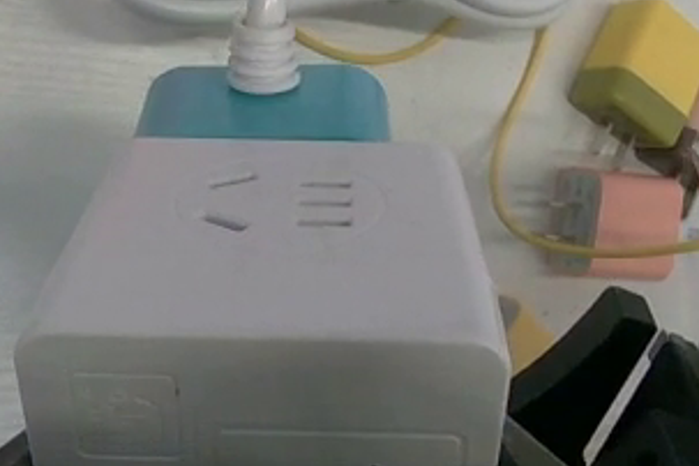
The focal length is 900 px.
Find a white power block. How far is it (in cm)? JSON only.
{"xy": [264, 356], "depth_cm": 10.3}
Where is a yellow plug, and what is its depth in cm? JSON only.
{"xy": [640, 79], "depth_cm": 33.4}
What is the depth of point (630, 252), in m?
0.344
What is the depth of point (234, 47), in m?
0.176
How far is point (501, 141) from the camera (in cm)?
34.3
